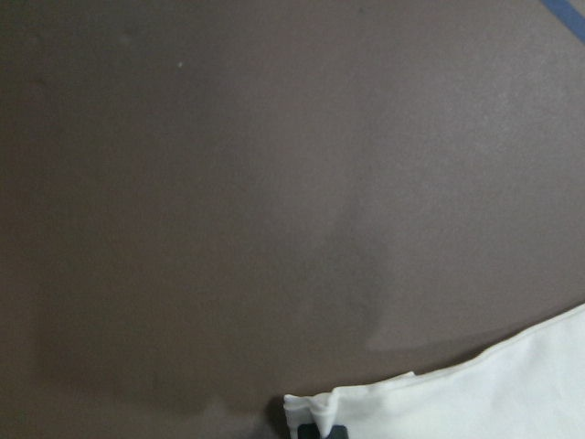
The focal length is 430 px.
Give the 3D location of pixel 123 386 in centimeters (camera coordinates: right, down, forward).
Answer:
(-5.9, 5.7, 14.8)

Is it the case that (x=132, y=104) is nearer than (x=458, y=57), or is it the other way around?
(x=132, y=104)

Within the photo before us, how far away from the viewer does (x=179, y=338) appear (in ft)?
0.499

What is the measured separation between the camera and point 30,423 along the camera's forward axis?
0.142 meters

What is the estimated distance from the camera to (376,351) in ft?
0.548

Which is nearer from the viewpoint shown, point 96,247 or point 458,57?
point 96,247

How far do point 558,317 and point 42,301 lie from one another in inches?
8.10

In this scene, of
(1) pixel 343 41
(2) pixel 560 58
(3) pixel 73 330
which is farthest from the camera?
(2) pixel 560 58

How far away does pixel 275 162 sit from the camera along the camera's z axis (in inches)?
6.36

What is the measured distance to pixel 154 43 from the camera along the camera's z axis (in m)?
0.154

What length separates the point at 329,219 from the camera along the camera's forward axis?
165 mm

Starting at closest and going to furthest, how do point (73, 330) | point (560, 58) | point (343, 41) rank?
point (73, 330) → point (343, 41) → point (560, 58)

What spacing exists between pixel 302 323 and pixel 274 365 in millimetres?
18

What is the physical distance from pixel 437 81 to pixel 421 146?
2.8 cm

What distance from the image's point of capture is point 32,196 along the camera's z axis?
14.4 cm

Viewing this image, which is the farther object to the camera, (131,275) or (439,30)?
(439,30)

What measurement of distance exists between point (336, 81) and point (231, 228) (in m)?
0.070

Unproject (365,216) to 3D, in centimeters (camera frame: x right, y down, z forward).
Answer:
(2.8, -0.2, 16.7)

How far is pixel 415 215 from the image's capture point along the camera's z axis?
0.172m

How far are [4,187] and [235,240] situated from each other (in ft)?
0.261

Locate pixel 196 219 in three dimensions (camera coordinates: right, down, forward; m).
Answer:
(-0.035, -0.001, 0.155)

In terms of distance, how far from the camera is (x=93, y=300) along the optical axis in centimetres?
14.7

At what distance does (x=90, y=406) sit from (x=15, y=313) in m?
0.040
